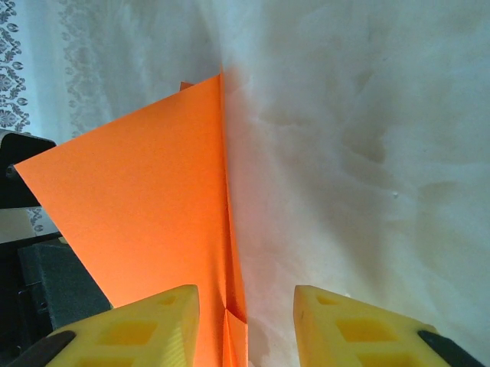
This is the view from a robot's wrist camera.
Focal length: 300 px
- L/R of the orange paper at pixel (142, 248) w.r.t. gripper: Left.
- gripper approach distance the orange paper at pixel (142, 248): 3 cm.
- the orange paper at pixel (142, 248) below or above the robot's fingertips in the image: Above.
